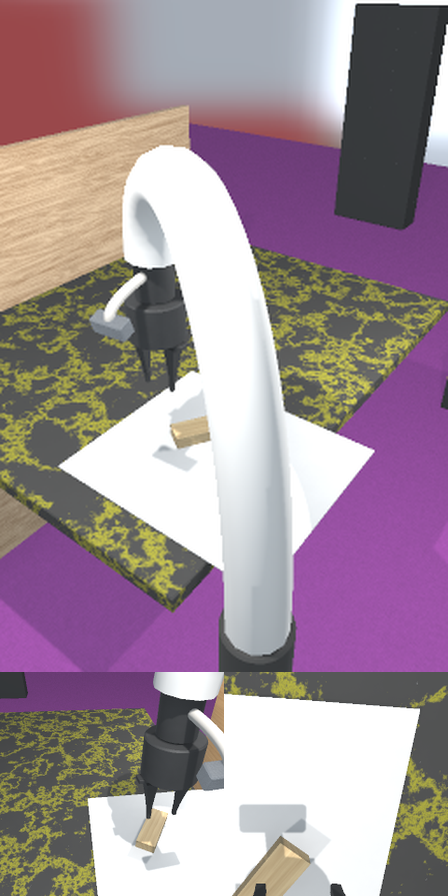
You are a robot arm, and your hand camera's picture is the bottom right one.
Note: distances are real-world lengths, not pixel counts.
> What's the as-the-crow-flies distance from the spot at (344, 868) to the spot at (281, 735)? Roughly is fine. Write numbers in words.
Seventeen centimetres.
> What's the distance from my viewpoint to the block near (273, 873)? Roughly is fine. Write numbers in words.
Twenty-seven centimetres.
> What's the depth to the spot at (336, 852)? Roughly is fine. Write numbers in words.
Thirty centimetres.
> distance from the block near (273, 873) to the spot at (374, 775)? Roughly is fine. Write numbers in words.
Fifteen centimetres.
> Which sits closer to the camera, the spot at (344, 868) or the spot at (267, 859), in this frame?
The spot at (267, 859).
> Depth to the spot at (315, 852), please. Roughly is fine. Write numbers in words.
Thirty centimetres.
> Looking at this photo, what's the depth of the spot at (281, 735)? Roughly is fine. Write numbers in words.
Twenty-seven centimetres.
> If I drew a straight line from the spot at (267, 859) to the spot at (336, 852), how long would it be? Roughly is fine. Write numbers in words.
Eight centimetres.
